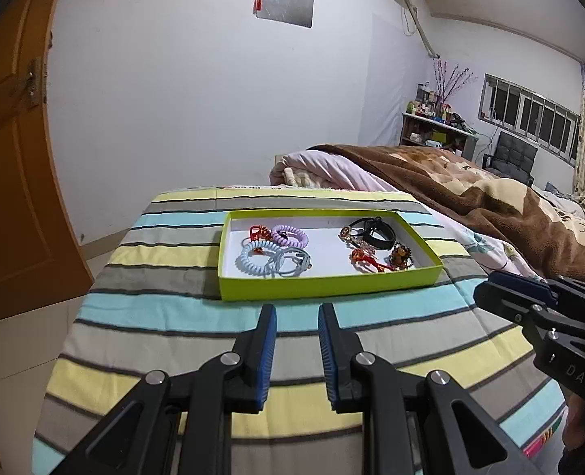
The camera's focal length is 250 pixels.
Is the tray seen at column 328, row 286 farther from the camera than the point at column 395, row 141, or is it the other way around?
The point at column 395, row 141, I'd say.
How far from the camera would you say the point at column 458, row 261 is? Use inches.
Approximately 13.2 in.
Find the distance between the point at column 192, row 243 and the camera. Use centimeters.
It's about 34.2 cm away.
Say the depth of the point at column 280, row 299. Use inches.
Depth: 10.4 in.
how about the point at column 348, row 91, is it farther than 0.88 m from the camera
Yes
